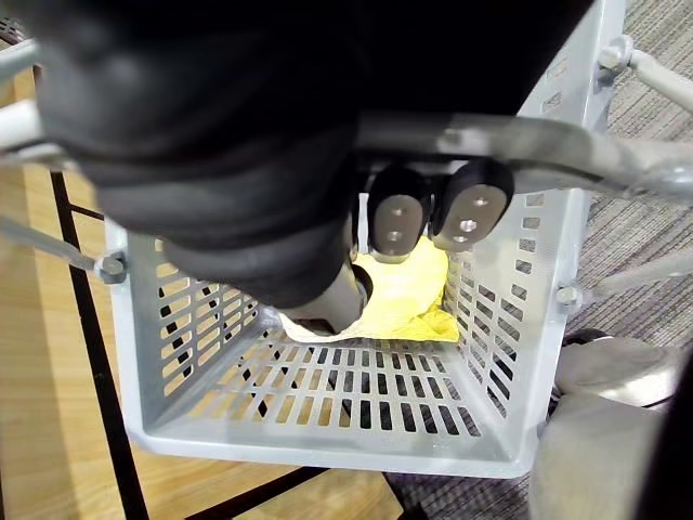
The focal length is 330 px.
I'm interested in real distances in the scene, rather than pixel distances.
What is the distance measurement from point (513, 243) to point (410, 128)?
218 millimetres

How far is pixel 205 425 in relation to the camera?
10.05 inches

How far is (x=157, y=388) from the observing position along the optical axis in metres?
0.250

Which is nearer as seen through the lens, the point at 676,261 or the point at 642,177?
the point at 642,177

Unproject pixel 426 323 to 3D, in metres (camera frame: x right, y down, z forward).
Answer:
(0.094, 0.054, 0.349)

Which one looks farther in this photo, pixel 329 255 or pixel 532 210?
pixel 532 210

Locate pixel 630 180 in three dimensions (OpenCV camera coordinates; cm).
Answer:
(6.5, -2.1, 7.2)

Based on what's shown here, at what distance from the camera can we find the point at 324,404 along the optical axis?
290 millimetres

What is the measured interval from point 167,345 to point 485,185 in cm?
26.2

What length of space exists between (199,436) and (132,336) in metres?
0.089

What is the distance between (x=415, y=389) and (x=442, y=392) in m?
0.026

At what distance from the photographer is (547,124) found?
66 mm

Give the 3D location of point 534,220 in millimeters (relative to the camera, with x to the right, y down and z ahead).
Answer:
(134, -36, 224)

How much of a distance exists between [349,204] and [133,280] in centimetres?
20.7

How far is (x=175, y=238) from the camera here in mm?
61

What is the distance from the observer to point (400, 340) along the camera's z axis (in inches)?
14.64

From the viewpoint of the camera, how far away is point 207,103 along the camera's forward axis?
0.043 m

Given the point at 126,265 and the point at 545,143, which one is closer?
the point at 545,143

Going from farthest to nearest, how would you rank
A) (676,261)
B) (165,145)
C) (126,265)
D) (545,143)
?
(126,265)
(676,261)
(545,143)
(165,145)

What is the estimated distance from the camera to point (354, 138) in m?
0.064

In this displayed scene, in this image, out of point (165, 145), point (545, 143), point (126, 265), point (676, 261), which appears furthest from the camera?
point (126, 265)

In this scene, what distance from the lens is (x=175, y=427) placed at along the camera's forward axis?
9.94 inches

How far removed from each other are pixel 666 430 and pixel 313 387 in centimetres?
24.2
